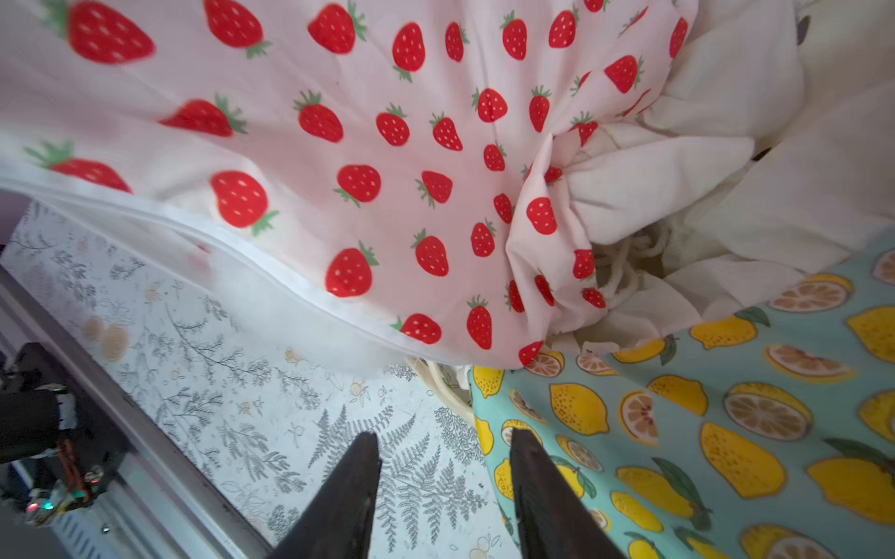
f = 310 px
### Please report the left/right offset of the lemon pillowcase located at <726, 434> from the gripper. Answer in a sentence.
The TCP must translate sideways to align with the lemon pillowcase located at <726, 434>, by 0.095m to the right.

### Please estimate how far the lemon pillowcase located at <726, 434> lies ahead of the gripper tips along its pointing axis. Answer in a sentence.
Measured along the approach axis, the fingertips are short of the lemon pillowcase located at <726, 434> by 0.010m.

